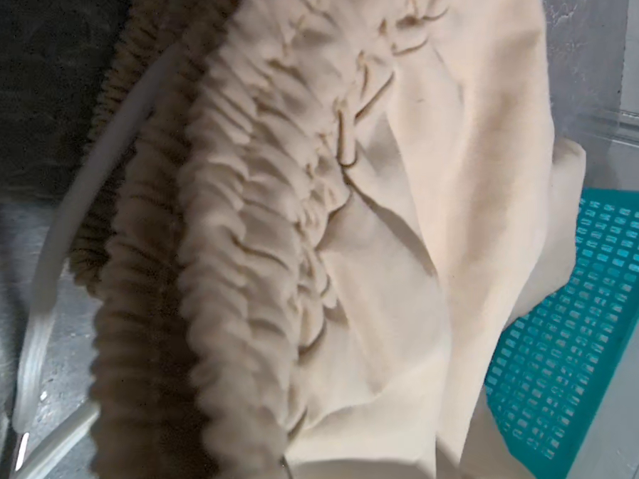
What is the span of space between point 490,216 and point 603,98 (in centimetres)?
49.7

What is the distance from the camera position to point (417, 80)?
12.1 centimetres

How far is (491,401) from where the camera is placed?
56.0 cm

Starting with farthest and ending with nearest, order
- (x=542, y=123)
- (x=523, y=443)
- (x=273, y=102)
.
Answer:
(x=523, y=443)
(x=542, y=123)
(x=273, y=102)

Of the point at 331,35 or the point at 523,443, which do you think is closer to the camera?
the point at 331,35

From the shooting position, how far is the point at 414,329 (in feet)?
0.472

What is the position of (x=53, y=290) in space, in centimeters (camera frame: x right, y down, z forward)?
(-6.0, 1.1, 10.1)

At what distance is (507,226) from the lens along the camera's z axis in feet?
0.630

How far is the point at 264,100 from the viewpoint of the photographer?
7.2 cm

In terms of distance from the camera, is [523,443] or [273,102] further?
[523,443]

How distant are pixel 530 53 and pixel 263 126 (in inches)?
4.59

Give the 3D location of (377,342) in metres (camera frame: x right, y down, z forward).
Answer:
(0.014, 0.025, 0.134)

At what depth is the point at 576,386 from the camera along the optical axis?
52.3 centimetres

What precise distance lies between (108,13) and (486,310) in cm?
17.6

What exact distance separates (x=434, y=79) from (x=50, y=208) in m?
0.099

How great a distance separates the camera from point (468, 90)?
0.153 metres

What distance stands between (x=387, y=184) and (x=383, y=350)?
44 millimetres

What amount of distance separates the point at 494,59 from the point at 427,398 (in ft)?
0.338

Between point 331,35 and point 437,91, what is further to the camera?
point 437,91

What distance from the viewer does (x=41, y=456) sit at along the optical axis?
118 mm

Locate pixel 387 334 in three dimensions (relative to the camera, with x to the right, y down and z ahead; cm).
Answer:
(1.7, 2.3, 13.5)

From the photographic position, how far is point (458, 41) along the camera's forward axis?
13.1 centimetres

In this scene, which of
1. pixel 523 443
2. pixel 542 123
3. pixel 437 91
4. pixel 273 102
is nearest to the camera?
pixel 273 102
